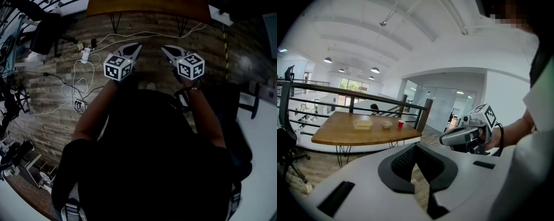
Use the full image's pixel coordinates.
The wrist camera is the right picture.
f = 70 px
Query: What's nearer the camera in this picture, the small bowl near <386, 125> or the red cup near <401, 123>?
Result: The small bowl.
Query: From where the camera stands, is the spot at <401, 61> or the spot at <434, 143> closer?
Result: The spot at <434, 143>.
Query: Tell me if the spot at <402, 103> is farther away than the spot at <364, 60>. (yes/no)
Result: No.
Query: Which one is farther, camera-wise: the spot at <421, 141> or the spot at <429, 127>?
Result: The spot at <429, 127>.
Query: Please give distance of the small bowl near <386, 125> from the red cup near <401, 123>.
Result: 0.19 m.
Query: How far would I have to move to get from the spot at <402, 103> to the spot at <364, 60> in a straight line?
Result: 5.50 m.
